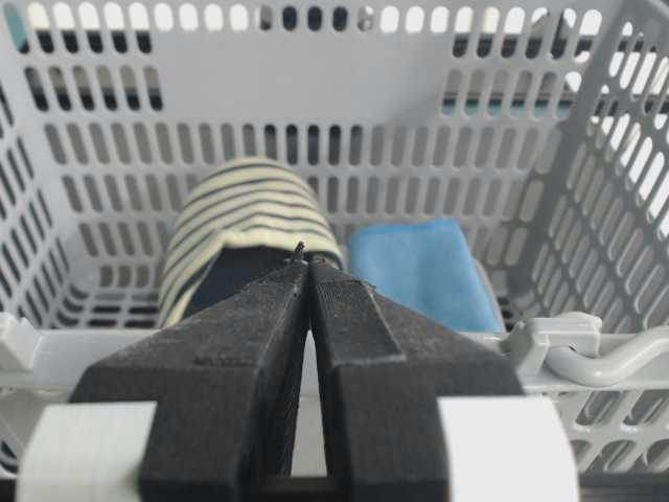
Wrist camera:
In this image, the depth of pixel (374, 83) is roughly 43.7 centimetres.
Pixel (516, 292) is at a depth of 54.3 centimetres.
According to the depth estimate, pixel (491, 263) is 55.3 centimetres from the camera.
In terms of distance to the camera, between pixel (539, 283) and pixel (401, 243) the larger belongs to pixel (539, 283).
